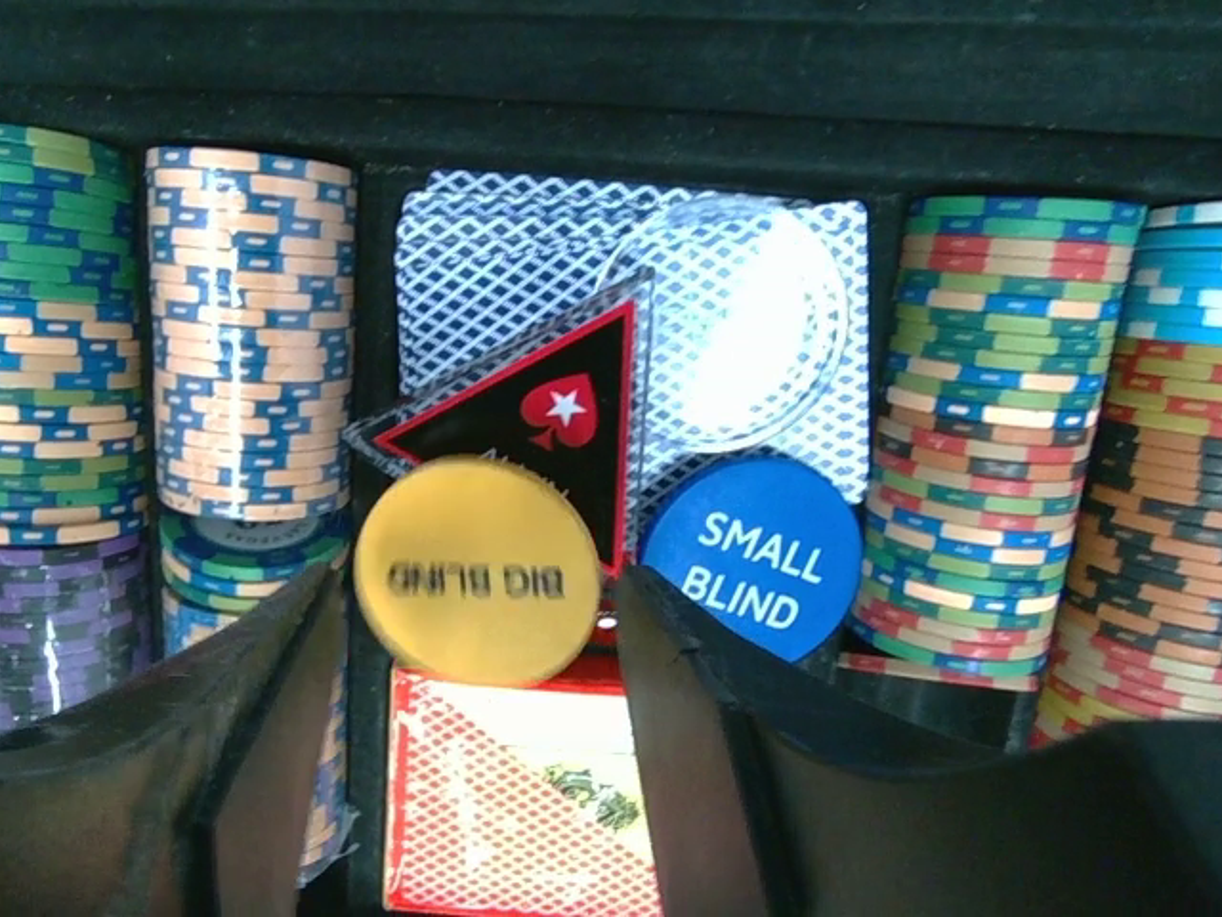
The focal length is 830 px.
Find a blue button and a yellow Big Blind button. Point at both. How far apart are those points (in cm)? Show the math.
Blue button: pixel (755, 543), depth ≈ 17.1 cm
Yellow Big Blind button: pixel (478, 564), depth ≈ 15.2 cm
Offset across the image ≈ 5.7 cm
Depth offset = 17.1 - 15.2 = 1.9 cm
Distance = sqrt(offset across the image^2 + depth offset^2) = sqrt(5.7^2 + 1.9^2) = 6.0 cm
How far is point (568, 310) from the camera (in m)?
0.157
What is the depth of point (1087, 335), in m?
0.147
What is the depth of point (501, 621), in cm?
15.5
